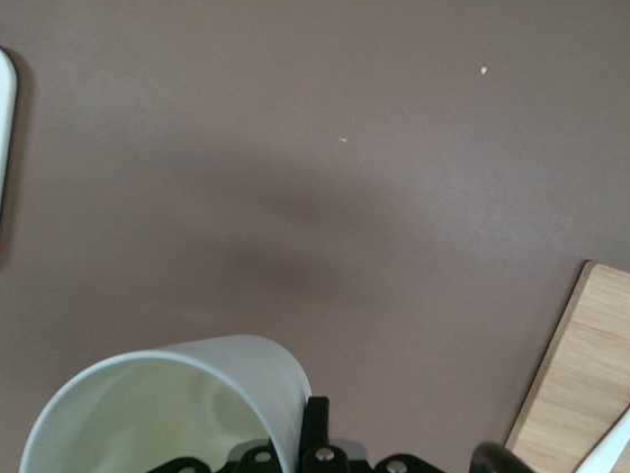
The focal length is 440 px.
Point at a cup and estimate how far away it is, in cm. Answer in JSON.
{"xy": [141, 410], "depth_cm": 16.2}
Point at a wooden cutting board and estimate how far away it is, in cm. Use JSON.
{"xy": [620, 315], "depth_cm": 35.4}
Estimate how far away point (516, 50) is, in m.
0.349
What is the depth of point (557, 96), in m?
0.350
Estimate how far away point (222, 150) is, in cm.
38.8
